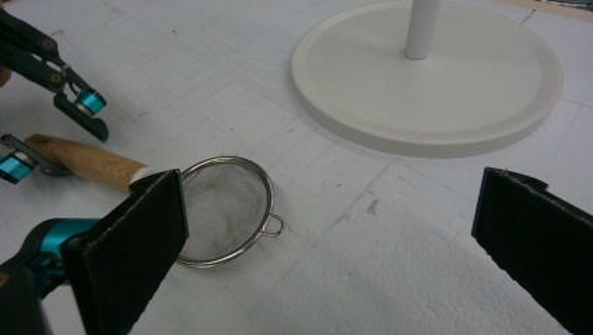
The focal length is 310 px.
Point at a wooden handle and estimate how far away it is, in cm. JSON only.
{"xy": [95, 164], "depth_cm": 19.2}
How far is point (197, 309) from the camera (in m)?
0.147
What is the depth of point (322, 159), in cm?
20.0
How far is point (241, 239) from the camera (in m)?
0.168
